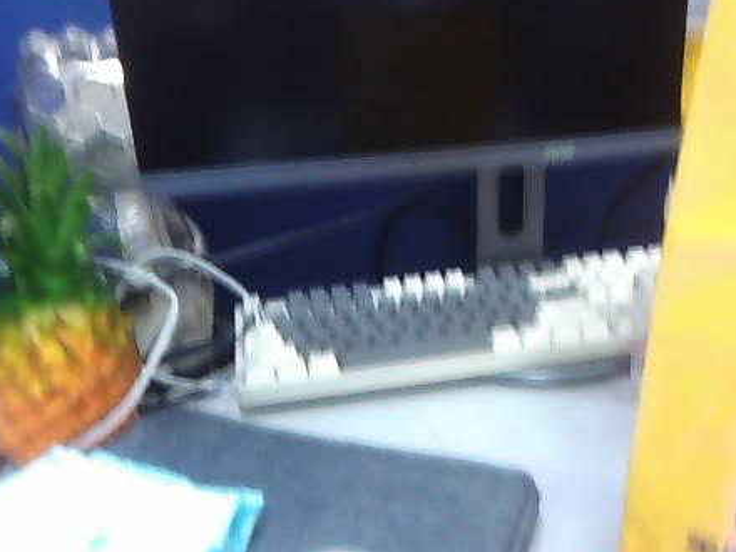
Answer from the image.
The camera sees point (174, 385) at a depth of 58.3 centimetres.
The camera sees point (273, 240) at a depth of 69.1 centimetres.
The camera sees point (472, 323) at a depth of 60.9 centimetres.
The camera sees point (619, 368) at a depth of 58.9 centimetres.
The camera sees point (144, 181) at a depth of 53.7 centimetres.
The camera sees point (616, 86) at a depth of 56.9 centimetres.
